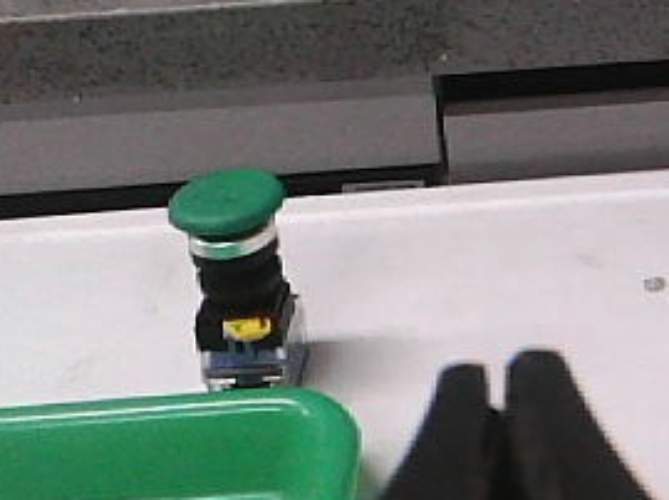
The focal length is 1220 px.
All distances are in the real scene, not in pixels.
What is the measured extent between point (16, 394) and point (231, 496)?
0.110m

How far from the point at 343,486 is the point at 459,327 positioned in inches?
4.49

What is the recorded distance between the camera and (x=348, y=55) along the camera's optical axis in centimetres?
52.3

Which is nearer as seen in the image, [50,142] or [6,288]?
[6,288]

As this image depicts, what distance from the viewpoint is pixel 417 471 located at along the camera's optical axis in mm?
93

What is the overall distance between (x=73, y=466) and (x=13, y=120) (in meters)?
0.213

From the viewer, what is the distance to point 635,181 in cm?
53.7

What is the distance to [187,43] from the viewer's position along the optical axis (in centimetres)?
52.9

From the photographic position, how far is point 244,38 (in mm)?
525

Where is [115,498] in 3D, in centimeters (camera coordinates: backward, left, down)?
(-41.0, 6.8, 7.7)

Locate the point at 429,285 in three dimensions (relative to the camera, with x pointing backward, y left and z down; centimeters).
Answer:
(-49.2, -3.8, 1.4)

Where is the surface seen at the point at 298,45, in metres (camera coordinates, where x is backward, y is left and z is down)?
(-0.523, 0.016, -0.087)

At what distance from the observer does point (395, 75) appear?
0.526m

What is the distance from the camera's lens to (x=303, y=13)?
1.693ft

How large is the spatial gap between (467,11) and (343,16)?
2.08 inches

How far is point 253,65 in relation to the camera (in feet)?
1.741

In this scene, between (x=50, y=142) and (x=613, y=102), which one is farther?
(x=50, y=142)

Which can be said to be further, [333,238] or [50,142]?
[50,142]

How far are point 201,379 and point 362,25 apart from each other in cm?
16.2

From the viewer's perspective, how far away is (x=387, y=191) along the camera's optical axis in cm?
56.3

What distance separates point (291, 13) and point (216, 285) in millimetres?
150
